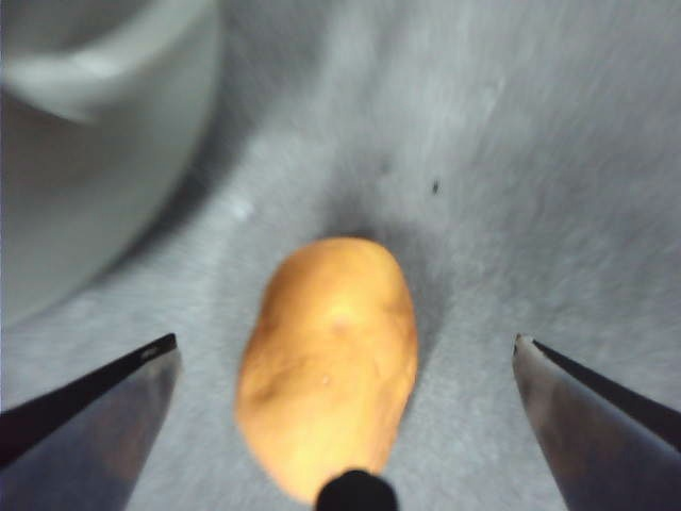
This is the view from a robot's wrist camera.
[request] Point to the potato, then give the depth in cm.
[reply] (331,357), 14.3 cm
